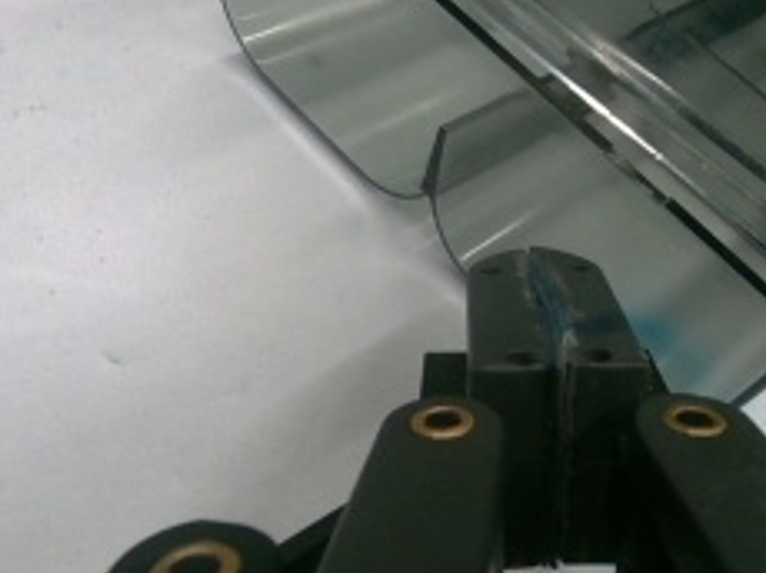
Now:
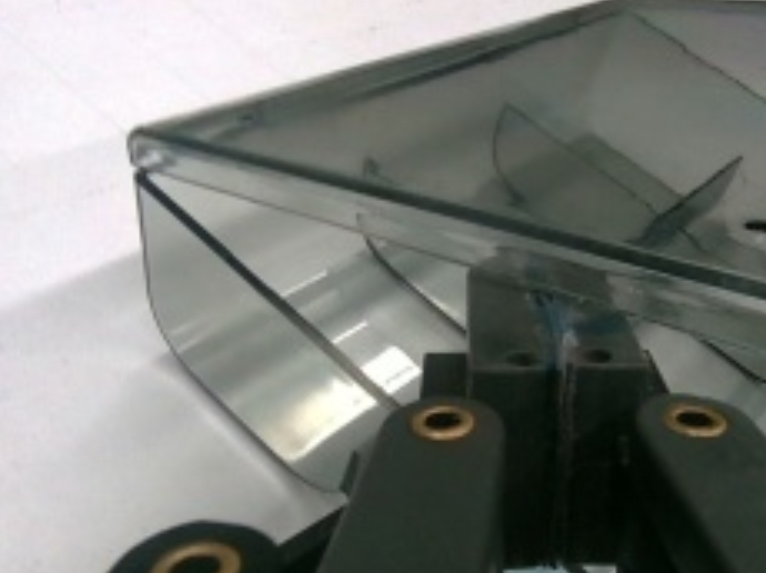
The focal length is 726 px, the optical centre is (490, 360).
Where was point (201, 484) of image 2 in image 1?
[271, 184]
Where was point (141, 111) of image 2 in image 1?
out of view
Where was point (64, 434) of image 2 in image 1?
[127, 118]
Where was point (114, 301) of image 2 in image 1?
out of view
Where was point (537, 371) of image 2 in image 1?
on the gripper
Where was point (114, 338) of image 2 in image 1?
[181, 32]
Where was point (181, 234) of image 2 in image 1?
out of view
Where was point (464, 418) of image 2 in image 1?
on the gripper
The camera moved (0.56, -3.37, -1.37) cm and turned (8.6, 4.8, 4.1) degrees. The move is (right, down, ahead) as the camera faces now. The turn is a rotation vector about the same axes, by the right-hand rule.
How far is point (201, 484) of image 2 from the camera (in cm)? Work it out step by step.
Match in image 1: (271, 184)
Lens distortion: small
With the camera's turn undone = (271, 184) rotated by (-8.6, -4.8, -4.1) degrees = (200, 311)
Shift in y = 311 − 484 = -173 px
Pixels from centre = 311 − 360 = -49 px
Depth = (focal length × move down − pixels from centre × move ahead) ÷ shift = (726 × (-3.37) − (-49) × (-1.37)) ÷ (-173) = (-2446.62 − 67.13) ÷ (-173) = -2513.75 ÷ (-173) = 14.5 cm
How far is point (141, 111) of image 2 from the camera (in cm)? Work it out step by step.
Match in image 1: out of view, so can't triangulate
Depth by eye ≈ 20.8 cm
